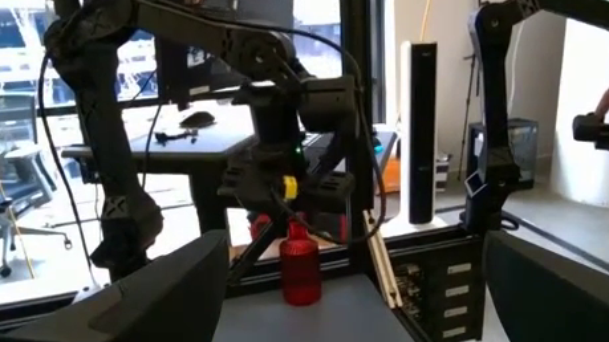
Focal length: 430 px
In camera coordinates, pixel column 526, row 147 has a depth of 344.0 cm.
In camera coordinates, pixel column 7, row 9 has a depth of 294.2 cm.
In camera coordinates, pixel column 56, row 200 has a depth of 297.8 cm.
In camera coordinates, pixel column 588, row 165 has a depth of 316.7 cm.
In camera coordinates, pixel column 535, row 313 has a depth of 8.3 cm.
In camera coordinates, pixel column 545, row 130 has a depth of 366.8 cm.
